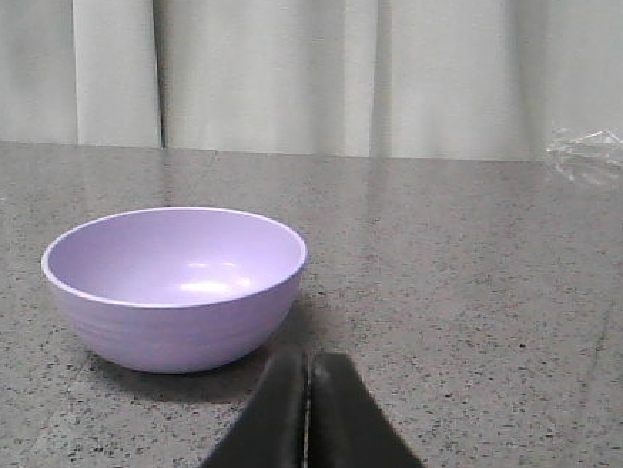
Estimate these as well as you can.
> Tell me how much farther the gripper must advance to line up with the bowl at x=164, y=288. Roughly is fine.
Roughly 27 centimeters ahead of the tips.
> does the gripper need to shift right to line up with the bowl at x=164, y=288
No
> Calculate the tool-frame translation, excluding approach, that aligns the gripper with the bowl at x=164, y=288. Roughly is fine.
It's 8 centimeters left and 11 centimeters down in the gripper's frame.
